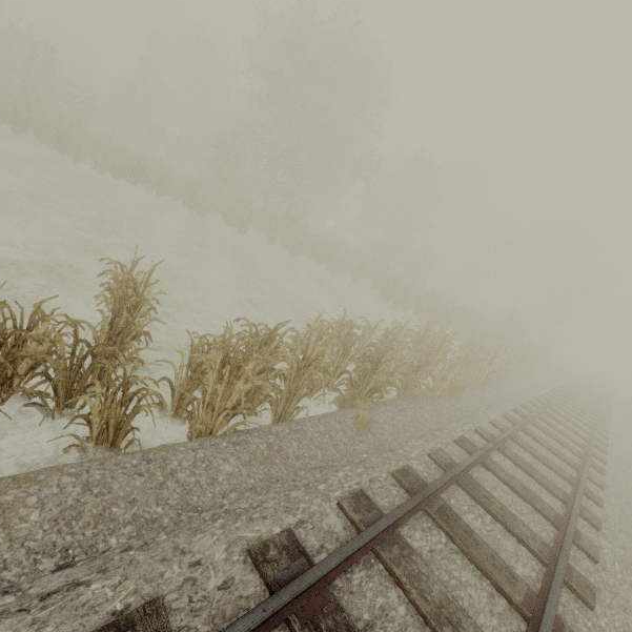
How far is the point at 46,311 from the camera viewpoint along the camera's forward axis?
641 cm

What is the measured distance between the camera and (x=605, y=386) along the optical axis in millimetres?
29312

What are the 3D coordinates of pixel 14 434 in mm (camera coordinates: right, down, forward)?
(-3616, 1420, 4095)

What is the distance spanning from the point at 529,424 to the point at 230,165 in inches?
822

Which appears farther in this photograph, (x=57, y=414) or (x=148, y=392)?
(x=57, y=414)

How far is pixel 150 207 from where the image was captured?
671 inches

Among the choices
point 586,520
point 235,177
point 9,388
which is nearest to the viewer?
point 9,388

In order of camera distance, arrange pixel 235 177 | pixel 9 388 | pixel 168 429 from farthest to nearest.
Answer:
pixel 235 177 > pixel 168 429 > pixel 9 388

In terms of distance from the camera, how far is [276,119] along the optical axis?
65.0 feet

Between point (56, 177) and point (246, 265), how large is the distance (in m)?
8.99

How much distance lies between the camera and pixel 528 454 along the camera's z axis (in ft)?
25.1

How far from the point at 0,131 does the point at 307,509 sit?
75.6 ft

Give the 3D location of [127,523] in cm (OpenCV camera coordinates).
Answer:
(-155, 171, 282)

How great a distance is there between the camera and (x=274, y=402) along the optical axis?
5.49 metres

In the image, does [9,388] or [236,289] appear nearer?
[9,388]

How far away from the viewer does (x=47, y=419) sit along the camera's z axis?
4.13 meters

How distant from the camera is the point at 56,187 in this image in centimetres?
1334

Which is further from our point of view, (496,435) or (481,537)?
(496,435)

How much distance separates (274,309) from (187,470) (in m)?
8.73

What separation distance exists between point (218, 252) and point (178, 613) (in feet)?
46.3

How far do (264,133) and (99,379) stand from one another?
28.2 metres

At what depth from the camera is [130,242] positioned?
11.6 m
